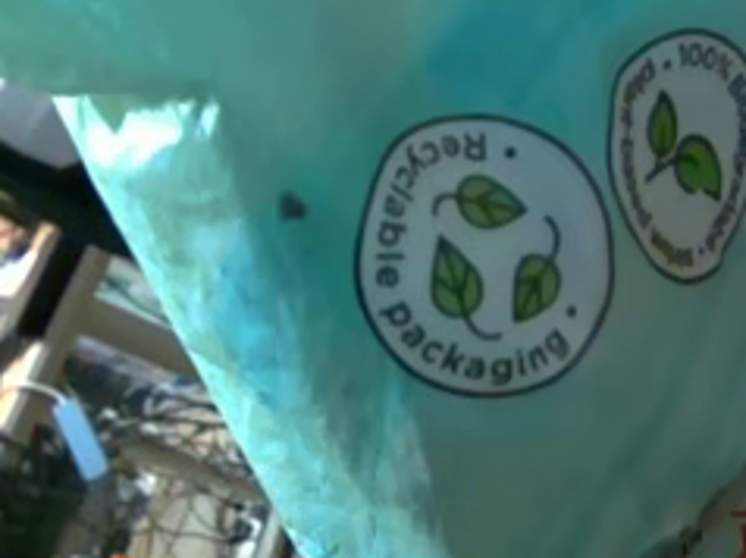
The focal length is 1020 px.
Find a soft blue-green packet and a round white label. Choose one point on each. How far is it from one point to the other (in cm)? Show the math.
Soft blue-green packet: pixel (499, 23), depth ~ 6.7 cm
Round white label: pixel (487, 277), depth ~ 6.8 cm
Difference across the image ~ 1.7 cm
Depth difference = 6.8 - 6.7 = 0.1 cm
Distance = sqrt(difference across the image**2 + depth difference**2) = sqrt(1.7**2 + 0.1**2) = 1.7 cm
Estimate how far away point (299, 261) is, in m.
0.065
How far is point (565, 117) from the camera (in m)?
0.069
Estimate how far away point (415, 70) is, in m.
0.066
